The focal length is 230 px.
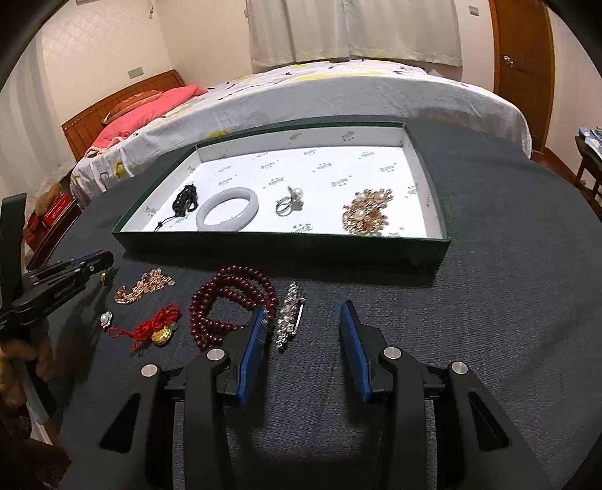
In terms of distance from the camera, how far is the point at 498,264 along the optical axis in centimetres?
13.2

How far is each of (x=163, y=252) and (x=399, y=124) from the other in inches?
12.26

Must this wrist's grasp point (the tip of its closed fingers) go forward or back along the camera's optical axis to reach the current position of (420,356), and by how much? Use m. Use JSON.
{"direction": "back", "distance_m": 0.020}

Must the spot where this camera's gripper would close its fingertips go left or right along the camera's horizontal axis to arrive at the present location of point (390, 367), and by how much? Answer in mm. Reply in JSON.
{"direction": "right", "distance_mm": 30}

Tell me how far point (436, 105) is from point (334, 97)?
235 mm

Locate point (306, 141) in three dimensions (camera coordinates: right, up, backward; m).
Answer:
(0.003, 0.154, -0.293)

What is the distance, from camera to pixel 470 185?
0.197 metres

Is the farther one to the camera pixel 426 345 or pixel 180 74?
pixel 180 74

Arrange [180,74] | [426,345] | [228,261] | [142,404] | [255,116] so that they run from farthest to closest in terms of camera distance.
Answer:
[180,74]
[255,116]
[228,261]
[426,345]
[142,404]

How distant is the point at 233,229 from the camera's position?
0.203 meters

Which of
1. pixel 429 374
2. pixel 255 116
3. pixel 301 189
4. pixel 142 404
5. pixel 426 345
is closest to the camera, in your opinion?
pixel 142 404

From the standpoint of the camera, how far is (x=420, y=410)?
1.94 inches

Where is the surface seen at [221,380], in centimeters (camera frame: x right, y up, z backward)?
(-2.9, -4.4, -6.7)

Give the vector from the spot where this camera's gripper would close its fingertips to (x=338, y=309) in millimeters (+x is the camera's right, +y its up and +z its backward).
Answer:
(20, 1, -11)

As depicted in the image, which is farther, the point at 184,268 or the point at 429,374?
the point at 184,268

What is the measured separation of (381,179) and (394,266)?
0.379 feet

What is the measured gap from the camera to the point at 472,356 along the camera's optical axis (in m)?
0.099

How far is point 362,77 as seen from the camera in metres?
0.391

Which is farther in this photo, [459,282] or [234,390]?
[459,282]

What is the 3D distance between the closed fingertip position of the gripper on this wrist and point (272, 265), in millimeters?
54

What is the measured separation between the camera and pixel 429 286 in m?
0.137

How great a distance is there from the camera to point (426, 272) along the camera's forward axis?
0.460ft

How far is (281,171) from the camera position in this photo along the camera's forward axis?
0.265 metres

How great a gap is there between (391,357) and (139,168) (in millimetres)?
951

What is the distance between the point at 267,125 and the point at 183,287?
450 mm

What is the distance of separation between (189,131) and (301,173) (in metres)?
0.532

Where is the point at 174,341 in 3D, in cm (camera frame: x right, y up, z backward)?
(-9.6, -6.5, -14.2)
